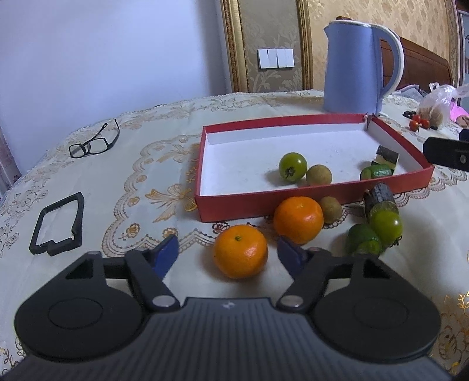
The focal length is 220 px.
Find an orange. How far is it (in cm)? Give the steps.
Location: (240, 249)
Endpoints: (213, 251), (267, 251)
Size in pixels = 267 − 213 = 54 px
Physical size ≈ 4.0 cm
Distance from the camera = focal length × physical size ÷ size in pixels = 220 × 4.0 ÷ 54 = 16.3 cm
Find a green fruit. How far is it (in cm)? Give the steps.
Location: (292, 166)
Endpoints: (286, 180), (299, 153)
Size in pixels = √((299 − 286)² + (180 − 153)²) = 30 px
Physical size ≈ 3.4 cm
Distance from the camera = focal length × physical size ÷ size in pixels = 220 × 3.4 ÷ 30 = 24.9 cm
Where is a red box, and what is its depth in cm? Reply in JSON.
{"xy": [240, 183], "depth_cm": 26.5}
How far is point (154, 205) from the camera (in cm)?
24.8
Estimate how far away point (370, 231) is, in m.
0.15
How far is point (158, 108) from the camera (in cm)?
62.1
